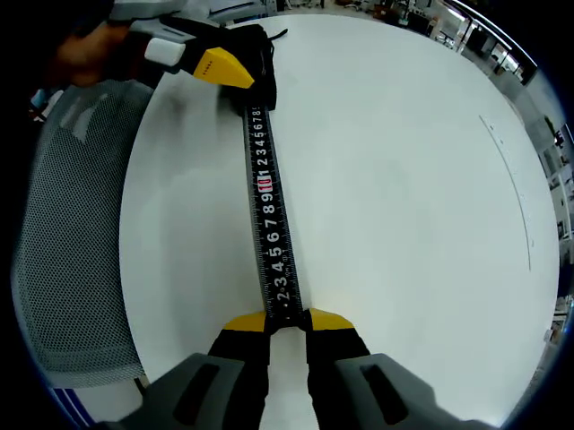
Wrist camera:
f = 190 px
1. Does the camera see the point at (321, 283) from a shorter distance than the point at (199, 139)?
yes
2. Length of the straight line joining the point at (162, 293) and the point at (393, 81)? Report lengths in mm. No need to be exact. Say it as you would aloud.
three hundred seventy-two millimetres
3. Which object has the greater depth, the blade at pixel (265, 216) or the point at (393, 107)?
the point at (393, 107)
